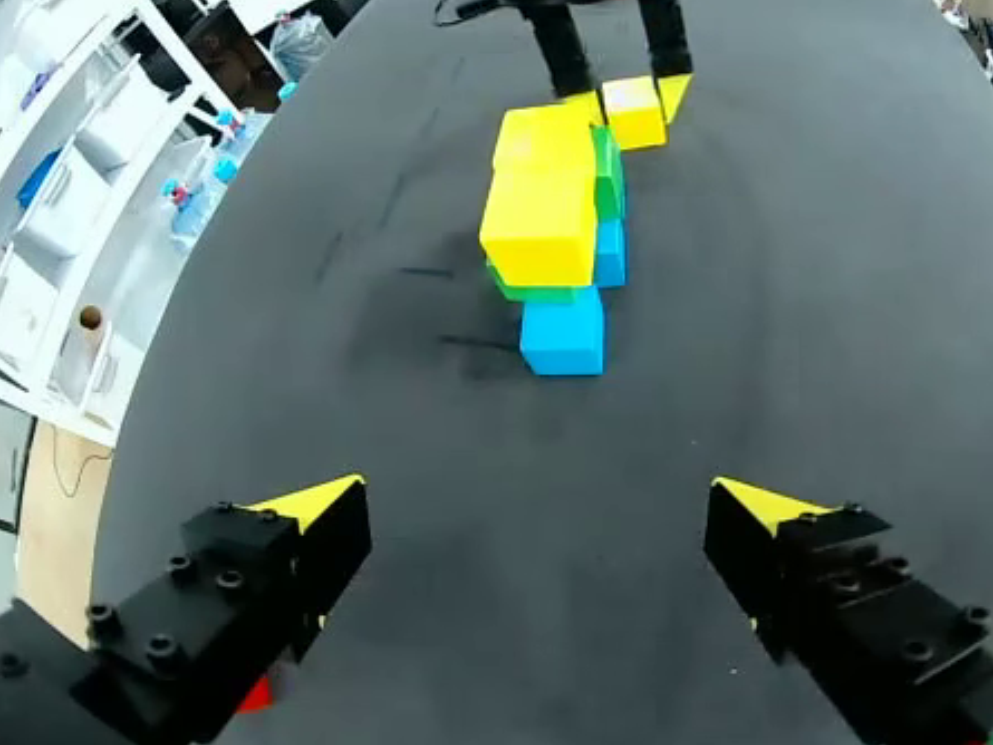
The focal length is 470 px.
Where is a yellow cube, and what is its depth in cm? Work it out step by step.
Position in the image: (541, 215)
Edge pixels: (537, 170), (537, 286)
Apparent size = 286 - 170 = 116 px
True size ≈ 3.8 cm
Depth = focal length * true size / apparent size = 470 * 3.8 / 116 = 15.4 cm
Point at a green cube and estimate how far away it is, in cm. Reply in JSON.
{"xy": [610, 190], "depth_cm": 18.8}
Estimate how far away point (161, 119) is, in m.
1.024
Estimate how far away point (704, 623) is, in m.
0.148
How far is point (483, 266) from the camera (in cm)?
24.8
